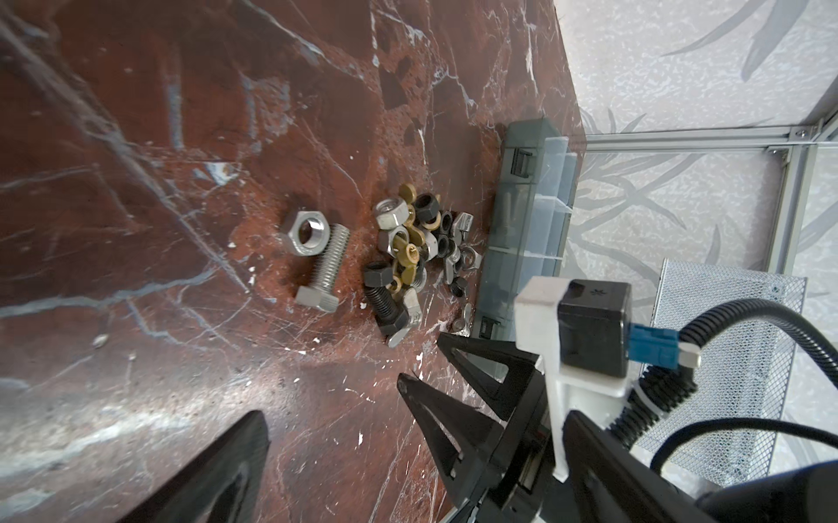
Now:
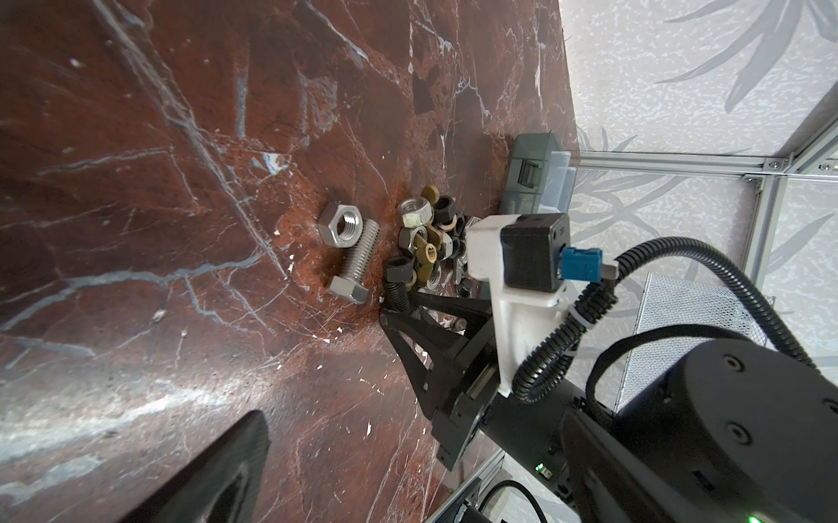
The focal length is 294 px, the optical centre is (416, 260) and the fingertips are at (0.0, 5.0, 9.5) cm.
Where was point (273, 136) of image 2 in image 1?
[218, 144]
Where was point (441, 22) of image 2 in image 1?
[409, 10]
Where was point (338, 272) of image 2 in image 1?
[307, 281]
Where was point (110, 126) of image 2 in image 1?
[18, 147]
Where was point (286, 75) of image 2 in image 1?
[226, 78]
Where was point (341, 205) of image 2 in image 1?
[302, 212]
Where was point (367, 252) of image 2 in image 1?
[337, 259]
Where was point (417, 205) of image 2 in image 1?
[392, 205]
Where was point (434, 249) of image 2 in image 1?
[416, 248]
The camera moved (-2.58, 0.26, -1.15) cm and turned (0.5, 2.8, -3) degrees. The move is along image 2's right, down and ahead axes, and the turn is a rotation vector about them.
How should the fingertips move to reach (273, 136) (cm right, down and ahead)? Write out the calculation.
In image 1: (218, 144)
Lens distortion: small
Without the rotation = (218, 144) rotated by (-0.5, -2.8, 3) degrees = (204, 132)
Disparity in x = 204 - 273 = -69 px
Pixels from centre = 204 - 416 = -212 px
Depth = (focal length · move right - pixels from centre · move ahead) / disparity = (294 · (-2.58) - (-212) · (-1.15)) / (-69) = (-758.52 - 243.8) / (-69) = -1002.32 / (-69) = 14.5 cm
Right of the camera ≈ -7.0 cm
Down from the camera ≈ -5.7 cm
From the fingertips = (right, down, depth) - fingertips = (-7.0, -5.7, 14.5) - (0.0, 5.0, 9.5) = (-7.0, -10.7, 5.0) cm
Between the fingers? no
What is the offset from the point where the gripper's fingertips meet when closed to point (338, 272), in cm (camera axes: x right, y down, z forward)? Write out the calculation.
In image 1: (307, 281)
Lens distortion: small
Without the rotation = (307, 281) rotated by (-0.5, -2.8, 3) degrees = (289, 278)
Disparity in x = 289 - 338 = -49 px
Pixels from centre = 289 - 416 = -127 px
Depth = (focal length · move right - pixels from centre · move ahead) / disparity = (294 · (-2.58) - (-127) · (-1.15)) / (-49) = (-758.52 - 146.05) / (-49) = -904.57 / (-49) = 18.5 cm
Right of the camera = (x - centre x) · depth / focal length = (338 - 416) · 18.5 / 294 = -4.9 cm
Down from the camera = (y - centre y) · depth / focal length = (272 - 260) · 18.5 / 294 = 0.8 cm
From the fingertips = (right, down, depth) - fingertips = (-4.9, 0.8, 18.5) - (0.0, 5.0, 9.5) = (-4.9, -4.2, 9.0) cm
Between the fingers? no
